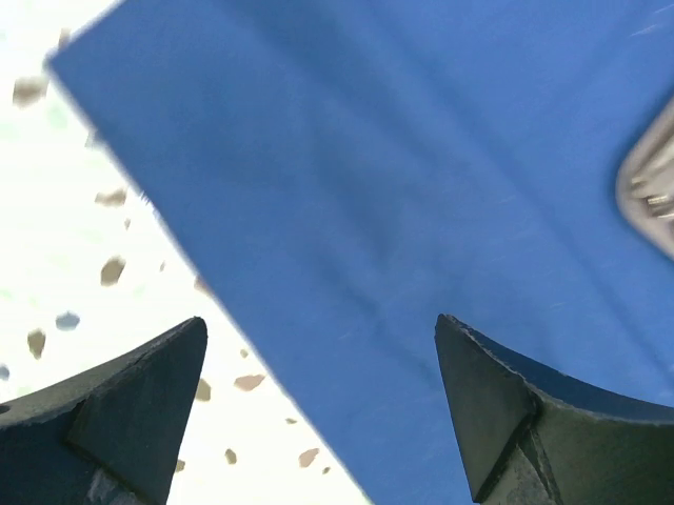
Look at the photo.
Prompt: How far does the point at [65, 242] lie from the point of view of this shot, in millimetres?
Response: 254 mm

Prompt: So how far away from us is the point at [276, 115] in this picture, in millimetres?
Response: 248 mm

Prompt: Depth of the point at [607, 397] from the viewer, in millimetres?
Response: 78 mm

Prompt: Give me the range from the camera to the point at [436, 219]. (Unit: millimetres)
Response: 268 mm

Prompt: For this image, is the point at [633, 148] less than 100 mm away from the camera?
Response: nope

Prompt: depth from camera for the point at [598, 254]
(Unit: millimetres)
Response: 278 mm

